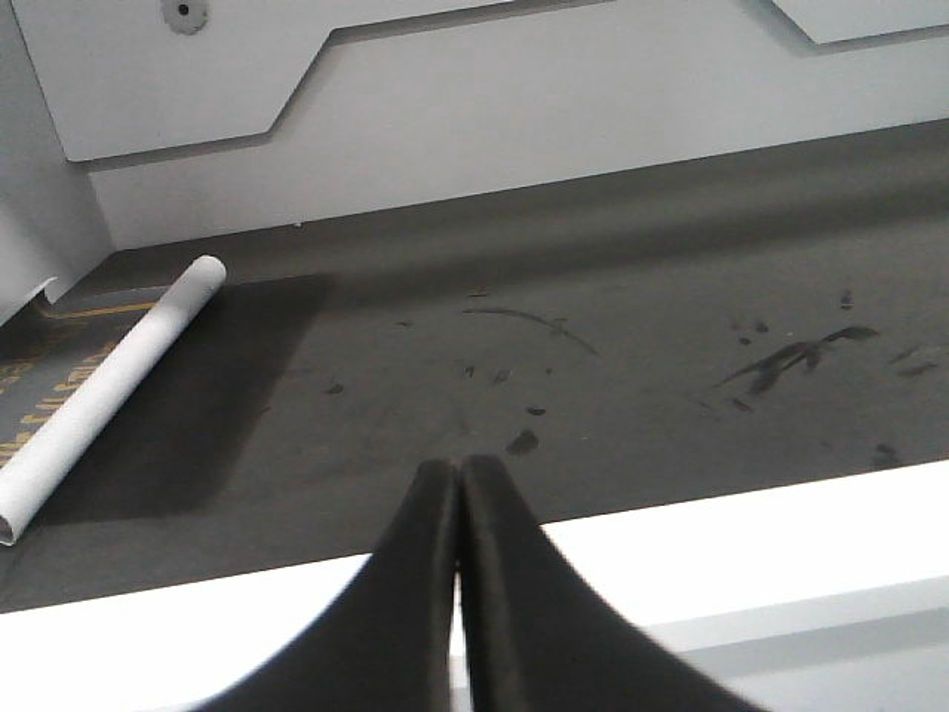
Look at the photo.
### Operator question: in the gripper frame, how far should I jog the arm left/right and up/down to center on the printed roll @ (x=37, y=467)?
left by 25.1 cm, down by 17.8 cm

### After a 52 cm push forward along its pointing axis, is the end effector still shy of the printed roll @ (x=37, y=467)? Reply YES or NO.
NO

